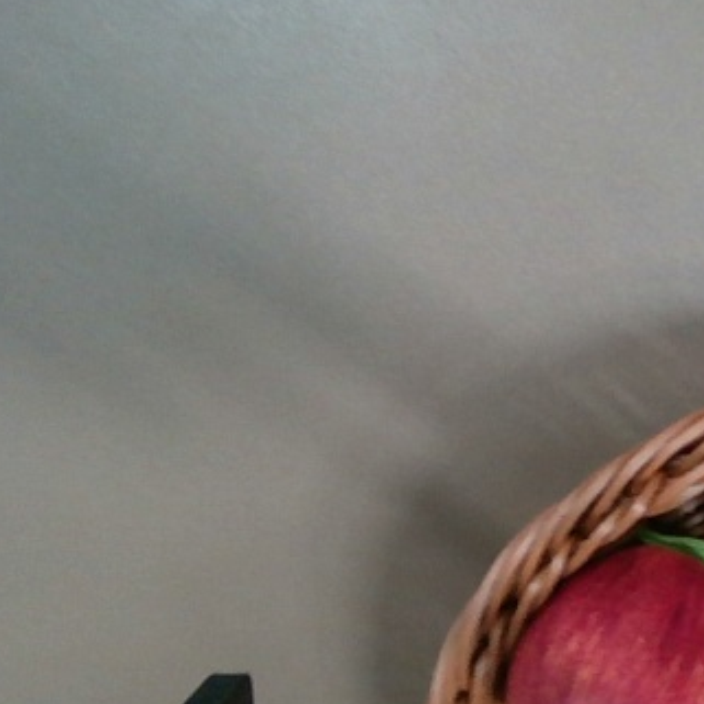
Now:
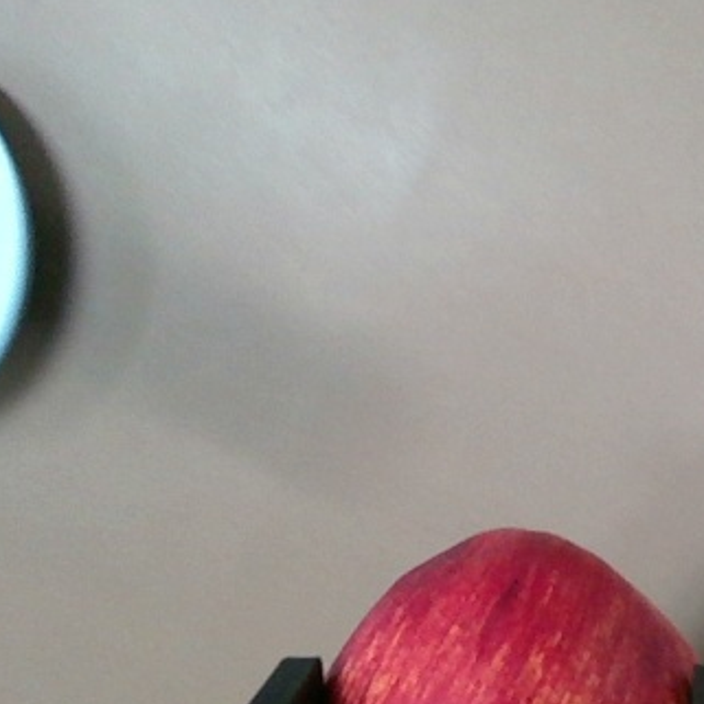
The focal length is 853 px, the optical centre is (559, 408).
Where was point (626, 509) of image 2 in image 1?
[390, 196]
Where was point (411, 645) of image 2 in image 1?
moved
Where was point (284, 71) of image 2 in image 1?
out of view
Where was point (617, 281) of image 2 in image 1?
out of view
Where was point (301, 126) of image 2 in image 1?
out of view
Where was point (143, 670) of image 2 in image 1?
out of view
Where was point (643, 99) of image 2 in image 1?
out of view
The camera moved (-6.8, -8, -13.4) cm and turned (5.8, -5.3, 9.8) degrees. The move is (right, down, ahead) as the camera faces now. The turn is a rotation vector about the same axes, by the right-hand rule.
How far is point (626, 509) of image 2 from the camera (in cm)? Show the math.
Same point in image 1: (390, 196)
Lens distortion: small
Corrected for the turn = (390, 196) rotated by (-5.8, 5.3, -9.8) degrees = (448, 312)
Shift in y = 312 - 509 = -197 px
Pixels from centre = 312 - 408 = -96 px
Depth = (focal length × move down - pixels from centre × move ahead) / shift = (853 × (-8) - (-96) × (-13.4)) / (-197) = (-6824 - 1286.4) / (-197) = -8110.4 / (-197) = 41.2 cm
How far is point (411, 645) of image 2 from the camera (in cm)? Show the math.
Same point in image 1: it moved, so can't triangulate
Depth ≈ 13.9 cm
